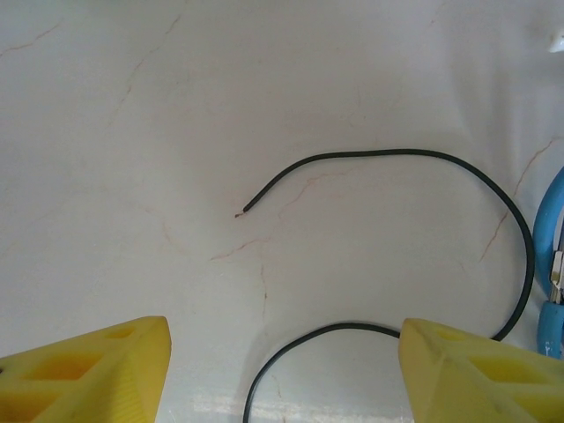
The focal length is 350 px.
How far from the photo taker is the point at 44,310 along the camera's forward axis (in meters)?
0.267

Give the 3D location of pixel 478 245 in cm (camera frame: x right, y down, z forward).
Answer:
(10.4, 1.8, 18.1)

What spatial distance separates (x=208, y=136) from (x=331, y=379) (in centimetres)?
17.3

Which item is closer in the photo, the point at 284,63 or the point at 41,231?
the point at 284,63

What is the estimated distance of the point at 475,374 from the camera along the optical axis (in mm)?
64

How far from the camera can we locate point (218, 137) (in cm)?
23.6

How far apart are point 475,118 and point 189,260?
19.3 centimetres

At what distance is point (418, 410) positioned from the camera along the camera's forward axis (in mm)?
84

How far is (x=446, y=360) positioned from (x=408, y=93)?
6.65 inches

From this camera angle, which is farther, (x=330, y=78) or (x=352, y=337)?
(x=330, y=78)

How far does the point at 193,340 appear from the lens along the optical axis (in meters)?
0.225

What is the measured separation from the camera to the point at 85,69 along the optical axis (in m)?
0.283

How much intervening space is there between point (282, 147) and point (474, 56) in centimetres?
12.0

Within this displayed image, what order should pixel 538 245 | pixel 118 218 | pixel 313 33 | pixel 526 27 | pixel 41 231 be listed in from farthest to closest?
1. pixel 41 231
2. pixel 118 218
3. pixel 313 33
4. pixel 526 27
5. pixel 538 245

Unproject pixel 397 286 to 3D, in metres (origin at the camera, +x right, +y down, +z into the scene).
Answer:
(0.065, 0.042, 0.191)

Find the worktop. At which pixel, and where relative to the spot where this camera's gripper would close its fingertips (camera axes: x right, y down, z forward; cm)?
(133, 132), offset (-11.2, -9.3, 16.6)

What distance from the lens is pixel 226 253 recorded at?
22.5 cm

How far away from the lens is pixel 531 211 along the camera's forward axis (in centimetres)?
17.5
